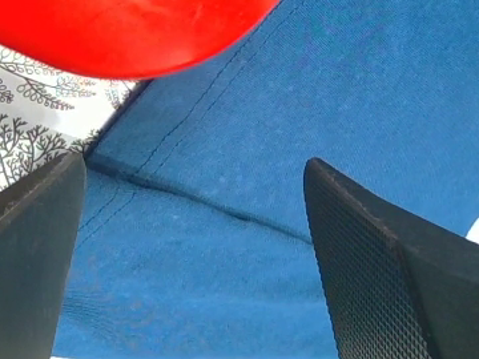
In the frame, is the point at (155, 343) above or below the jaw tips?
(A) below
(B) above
A
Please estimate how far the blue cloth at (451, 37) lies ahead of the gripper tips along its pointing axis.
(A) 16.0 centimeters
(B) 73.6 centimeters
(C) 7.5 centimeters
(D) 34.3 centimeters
C
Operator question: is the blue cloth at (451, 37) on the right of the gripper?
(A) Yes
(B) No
A
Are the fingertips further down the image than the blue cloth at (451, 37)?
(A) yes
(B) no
A
